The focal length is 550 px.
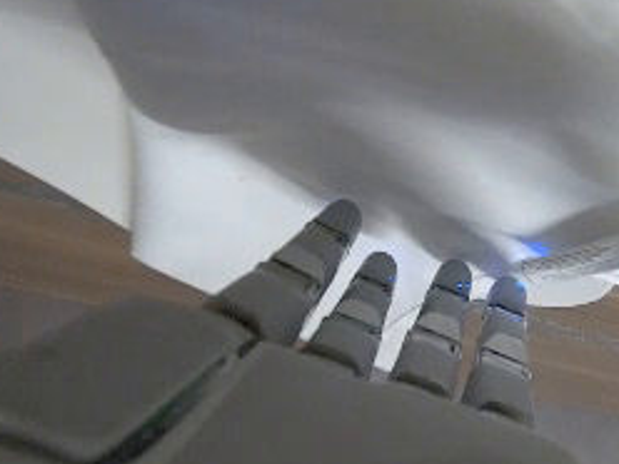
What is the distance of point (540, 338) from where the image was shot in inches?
14.21

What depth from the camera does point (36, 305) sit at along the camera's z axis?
1.760 feet

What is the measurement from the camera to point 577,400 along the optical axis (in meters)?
0.543

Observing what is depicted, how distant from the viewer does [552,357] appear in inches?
15.93

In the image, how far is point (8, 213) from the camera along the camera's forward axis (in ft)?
1.170

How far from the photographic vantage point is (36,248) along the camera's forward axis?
40.7cm

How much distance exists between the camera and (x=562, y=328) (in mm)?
330

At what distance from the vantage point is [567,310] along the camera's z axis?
30.1cm

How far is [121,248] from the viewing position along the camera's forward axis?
371mm
